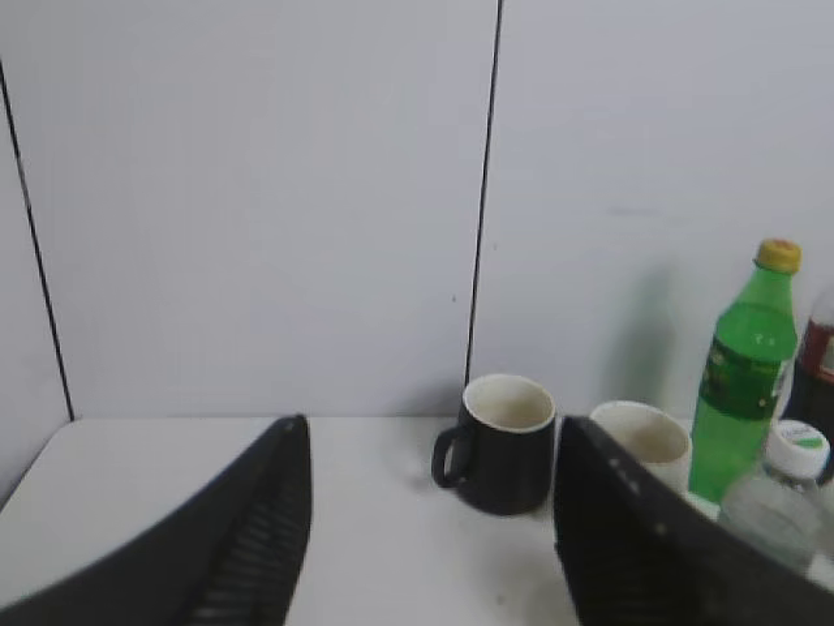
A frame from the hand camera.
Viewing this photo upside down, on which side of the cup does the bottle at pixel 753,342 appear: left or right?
Left
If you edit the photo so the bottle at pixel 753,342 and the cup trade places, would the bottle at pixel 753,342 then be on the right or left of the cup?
Left
